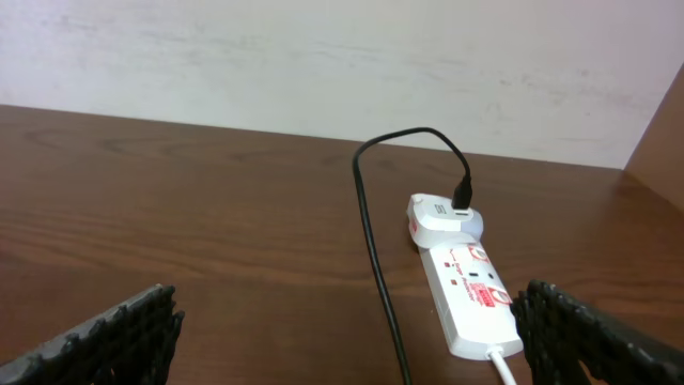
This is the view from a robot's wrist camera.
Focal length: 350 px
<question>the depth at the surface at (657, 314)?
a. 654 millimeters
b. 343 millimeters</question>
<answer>b. 343 millimeters</answer>
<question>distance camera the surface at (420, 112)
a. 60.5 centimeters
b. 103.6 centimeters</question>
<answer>a. 60.5 centimeters</answer>
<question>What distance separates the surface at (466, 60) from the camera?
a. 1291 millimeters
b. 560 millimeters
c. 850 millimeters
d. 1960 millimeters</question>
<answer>b. 560 millimeters</answer>
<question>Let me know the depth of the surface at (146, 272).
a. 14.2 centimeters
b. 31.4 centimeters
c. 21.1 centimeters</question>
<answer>b. 31.4 centimeters</answer>
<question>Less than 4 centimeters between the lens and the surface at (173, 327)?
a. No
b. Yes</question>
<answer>a. No</answer>
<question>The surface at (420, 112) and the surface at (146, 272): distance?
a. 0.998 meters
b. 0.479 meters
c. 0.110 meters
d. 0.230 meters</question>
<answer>b. 0.479 meters</answer>
